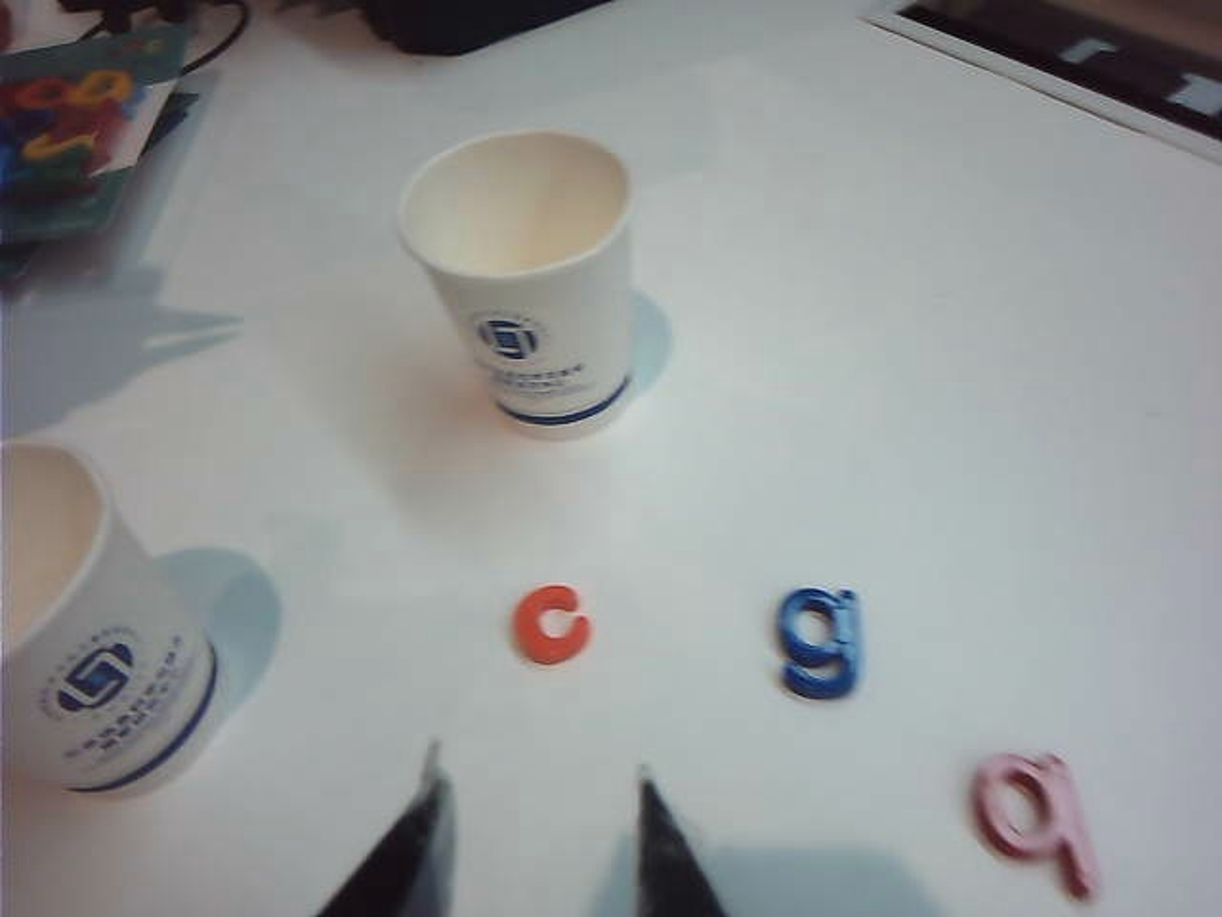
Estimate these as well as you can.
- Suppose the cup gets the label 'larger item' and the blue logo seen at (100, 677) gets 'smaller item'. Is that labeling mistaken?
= no
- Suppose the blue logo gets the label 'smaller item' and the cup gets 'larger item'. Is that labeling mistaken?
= no
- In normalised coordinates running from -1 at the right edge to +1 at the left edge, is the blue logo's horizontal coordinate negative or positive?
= positive
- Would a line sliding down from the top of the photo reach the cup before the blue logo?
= yes
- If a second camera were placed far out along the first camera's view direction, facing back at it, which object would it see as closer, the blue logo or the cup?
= the cup
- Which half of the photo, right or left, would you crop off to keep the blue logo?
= right
